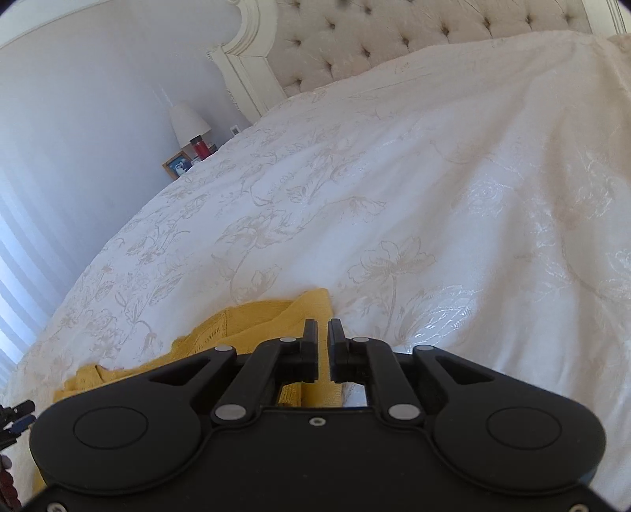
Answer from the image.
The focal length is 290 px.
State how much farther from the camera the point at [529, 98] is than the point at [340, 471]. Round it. 10 inches
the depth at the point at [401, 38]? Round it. 31 inches
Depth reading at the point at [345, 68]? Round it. 38 inches
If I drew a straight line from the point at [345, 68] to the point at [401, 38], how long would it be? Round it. 10 inches
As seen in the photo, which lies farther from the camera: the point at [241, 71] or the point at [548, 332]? the point at [241, 71]
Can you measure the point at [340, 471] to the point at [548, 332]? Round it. 6 inches
